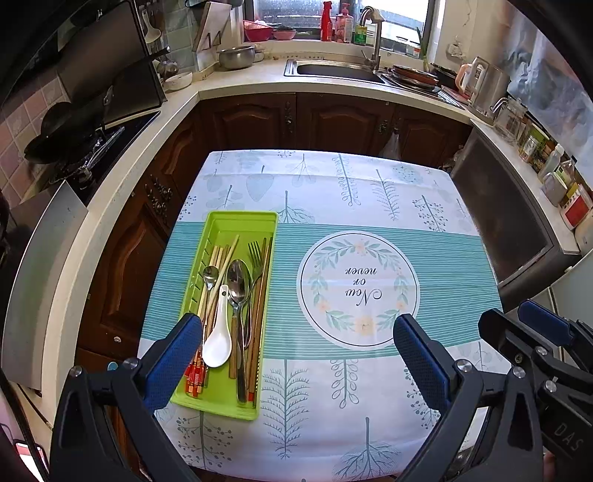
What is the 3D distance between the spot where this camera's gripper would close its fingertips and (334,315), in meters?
0.204

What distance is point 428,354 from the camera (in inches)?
2.89

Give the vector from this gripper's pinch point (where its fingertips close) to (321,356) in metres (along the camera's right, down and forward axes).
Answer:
(0.036, 0.108, 0.156)

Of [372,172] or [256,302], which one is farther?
[372,172]

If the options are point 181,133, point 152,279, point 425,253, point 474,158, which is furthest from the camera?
point 474,158

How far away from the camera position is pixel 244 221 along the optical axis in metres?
0.371

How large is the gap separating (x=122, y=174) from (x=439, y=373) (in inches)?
21.19

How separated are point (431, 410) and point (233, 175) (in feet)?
1.911

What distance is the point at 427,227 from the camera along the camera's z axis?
0.409 metres

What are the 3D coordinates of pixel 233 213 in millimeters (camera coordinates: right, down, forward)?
(-100, -62, 358)

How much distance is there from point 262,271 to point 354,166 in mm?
338

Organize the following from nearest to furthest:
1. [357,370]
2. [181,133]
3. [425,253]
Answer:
[357,370] < [425,253] < [181,133]

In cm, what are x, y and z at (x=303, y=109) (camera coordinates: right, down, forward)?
(2.9, -49.8, 68.7)

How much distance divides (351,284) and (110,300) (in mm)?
454

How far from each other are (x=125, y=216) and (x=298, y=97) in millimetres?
639

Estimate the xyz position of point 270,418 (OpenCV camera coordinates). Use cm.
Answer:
(-3.2, 21.8, 23.9)

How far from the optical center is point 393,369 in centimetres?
27.2

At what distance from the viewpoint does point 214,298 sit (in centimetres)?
31.3

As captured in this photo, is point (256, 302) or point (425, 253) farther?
point (425, 253)

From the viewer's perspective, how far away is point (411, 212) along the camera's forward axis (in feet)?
1.405

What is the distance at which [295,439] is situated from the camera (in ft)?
0.732

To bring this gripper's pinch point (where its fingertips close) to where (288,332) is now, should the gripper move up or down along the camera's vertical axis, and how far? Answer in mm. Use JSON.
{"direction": "down", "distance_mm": 77}

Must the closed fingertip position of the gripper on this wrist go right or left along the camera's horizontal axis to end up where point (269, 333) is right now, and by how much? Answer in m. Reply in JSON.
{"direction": "left", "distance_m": 0.035}

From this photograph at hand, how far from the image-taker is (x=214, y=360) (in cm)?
25.9

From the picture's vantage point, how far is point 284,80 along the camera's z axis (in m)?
0.608

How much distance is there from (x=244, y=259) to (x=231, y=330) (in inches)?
4.60

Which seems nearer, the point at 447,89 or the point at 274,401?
the point at 274,401
